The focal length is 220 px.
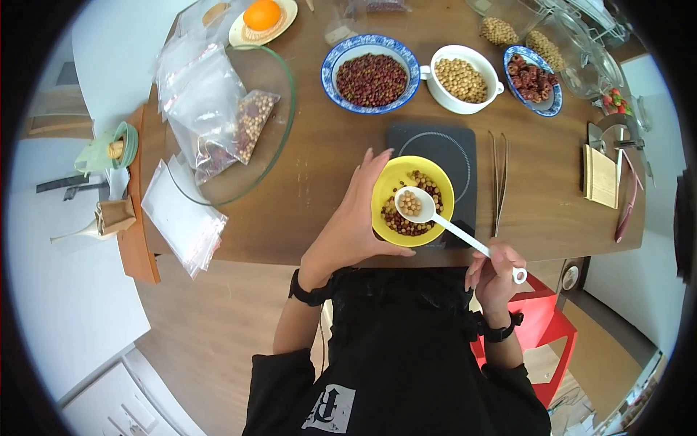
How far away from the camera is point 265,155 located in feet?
1.117

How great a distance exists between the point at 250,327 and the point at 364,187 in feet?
4.425

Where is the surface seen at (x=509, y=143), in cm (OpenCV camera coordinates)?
(27.1, -14.4, 29.7)

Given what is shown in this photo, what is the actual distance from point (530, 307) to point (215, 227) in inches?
41.28

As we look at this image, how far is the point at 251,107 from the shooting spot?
0.978 ft

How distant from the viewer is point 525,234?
1.014ft

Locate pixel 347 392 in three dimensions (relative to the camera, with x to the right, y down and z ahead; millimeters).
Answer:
(-7, 210, 227)

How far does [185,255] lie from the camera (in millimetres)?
367

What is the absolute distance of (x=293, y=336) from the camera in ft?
1.079

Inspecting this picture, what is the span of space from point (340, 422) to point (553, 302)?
0.994 meters

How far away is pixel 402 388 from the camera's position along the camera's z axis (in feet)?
1.151

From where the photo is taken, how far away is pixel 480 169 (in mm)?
330

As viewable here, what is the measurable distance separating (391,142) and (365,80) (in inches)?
4.07

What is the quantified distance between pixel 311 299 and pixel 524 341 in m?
1.015

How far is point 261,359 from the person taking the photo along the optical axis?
1.031 feet

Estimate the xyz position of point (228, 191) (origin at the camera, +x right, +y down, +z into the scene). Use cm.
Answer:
(-22.2, -6.3, 35.2)

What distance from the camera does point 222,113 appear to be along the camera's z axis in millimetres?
289

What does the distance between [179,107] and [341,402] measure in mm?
506
